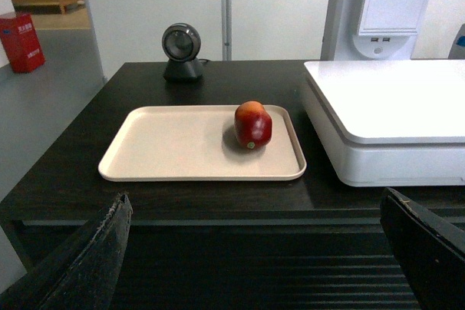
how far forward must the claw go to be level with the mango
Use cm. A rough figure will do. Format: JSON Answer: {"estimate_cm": 33}
